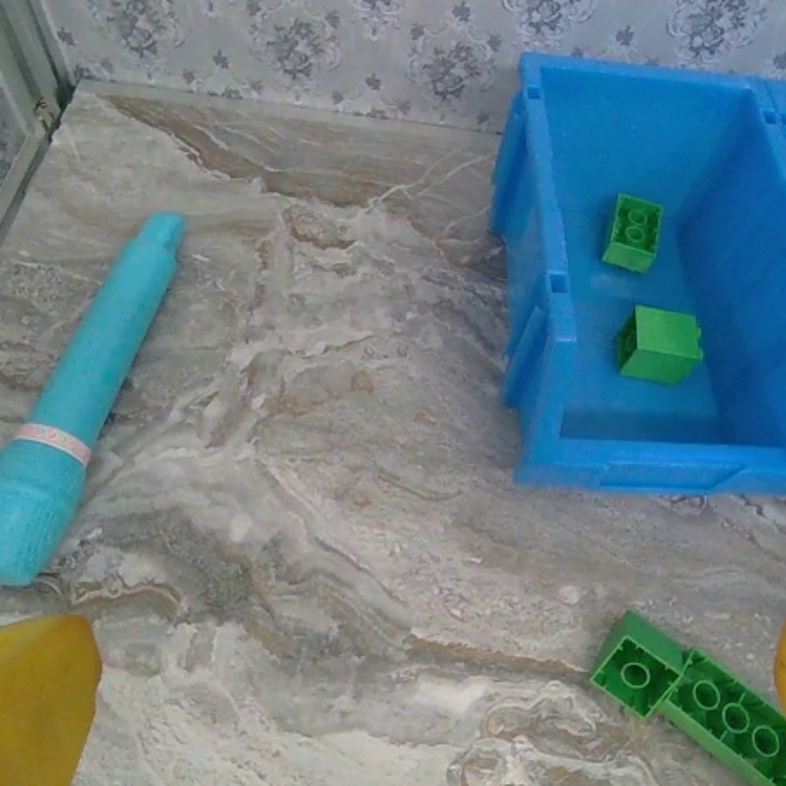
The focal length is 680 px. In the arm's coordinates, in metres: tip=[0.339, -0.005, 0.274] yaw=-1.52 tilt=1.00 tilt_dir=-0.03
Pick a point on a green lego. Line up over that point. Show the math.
Green lego: pixel (660, 341)
Spot straight below the gripper: (366, 761)
Offset right in the image ≈ 0.162 m
Offset up in the image ≈ 0.220 m
Image right, in the arm's axes = (cos(yaw), sin(yaw)) = (cos(-1.52), sin(-1.52)) = (0.051, -0.999)
Image up, in the arm's axes = (-sin(yaw), cos(yaw)) = (0.999, 0.051)
Move = offset right * image right + offset up * image up = 0.162 * (0.051, -0.999) + 0.220 * (0.999, 0.051) = (0.228, -0.151) m
Goal = tip + move = (0.339, -0.005) + (0.228, -0.151) = (0.567, -0.156) m
Distance to move = sqrt(0.228^2 + (-0.151)^2) = 0.273 m
Lined up before the move (within 0.02 m)? 0.273 >= 0.02, so no
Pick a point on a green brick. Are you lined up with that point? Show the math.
Green brick: pixel (641, 658)
Spot straight below the gripper: (366, 761)
Offset right in the image ≈ 0.129 m
Offset up in the image ≈ 0.043 m
Image right, in the arm's axes = (cos(yaw), sin(yaw)) = (cos(-1.52), sin(-1.52)) = (0.051, -0.999)
Image up, in the arm's axes = (-sin(yaw), cos(yaw)) = (0.999, 0.051)
Move = offset right * image right + offset up * image up = 0.129 * (0.051, -0.999) + 0.043 * (0.999, 0.051) = (0.050, -0.127) m
Goal = tip + move = (0.339, -0.005) + (0.050, -0.127) = (0.389, -0.132) m
Distance to move = sqrt(0.050^2 + (-0.127)^2) = 0.136 m
Lined up (within 0.02 m)? 0.136 >= 0.02, so no
